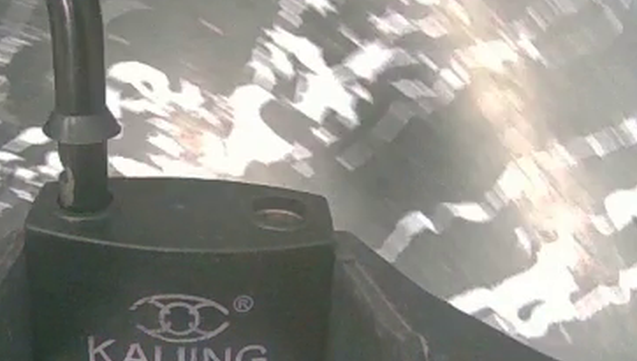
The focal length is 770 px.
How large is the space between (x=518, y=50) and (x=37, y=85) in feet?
0.620

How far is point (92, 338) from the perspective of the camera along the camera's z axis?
12.7cm

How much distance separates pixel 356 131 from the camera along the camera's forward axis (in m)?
0.295

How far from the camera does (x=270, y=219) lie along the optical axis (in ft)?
0.441

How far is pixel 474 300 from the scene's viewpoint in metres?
0.299

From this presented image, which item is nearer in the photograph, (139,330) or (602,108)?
(139,330)

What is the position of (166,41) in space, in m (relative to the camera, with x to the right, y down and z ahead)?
(-0.061, -0.055, 0.297)

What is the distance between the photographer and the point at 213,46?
0.295m

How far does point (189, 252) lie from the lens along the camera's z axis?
122 mm

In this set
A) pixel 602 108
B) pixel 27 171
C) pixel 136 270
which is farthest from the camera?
pixel 27 171

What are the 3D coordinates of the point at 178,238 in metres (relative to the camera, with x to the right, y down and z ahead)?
(-0.023, 0.010, 0.125)

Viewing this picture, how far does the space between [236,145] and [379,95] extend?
5.8 cm

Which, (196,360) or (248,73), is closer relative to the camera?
(196,360)

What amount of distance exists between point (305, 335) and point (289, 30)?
179 millimetres

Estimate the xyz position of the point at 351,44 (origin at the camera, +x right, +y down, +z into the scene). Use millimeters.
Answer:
(11, -51, 290)

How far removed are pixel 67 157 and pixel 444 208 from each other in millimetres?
193

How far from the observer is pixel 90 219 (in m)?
0.126

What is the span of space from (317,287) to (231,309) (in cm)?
1.5

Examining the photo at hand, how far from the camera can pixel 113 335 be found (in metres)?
0.127

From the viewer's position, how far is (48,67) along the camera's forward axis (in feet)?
0.999

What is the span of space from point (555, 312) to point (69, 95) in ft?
0.733

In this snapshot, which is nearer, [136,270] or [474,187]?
[136,270]

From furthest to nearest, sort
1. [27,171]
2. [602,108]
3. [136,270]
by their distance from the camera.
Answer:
[27,171] > [602,108] > [136,270]
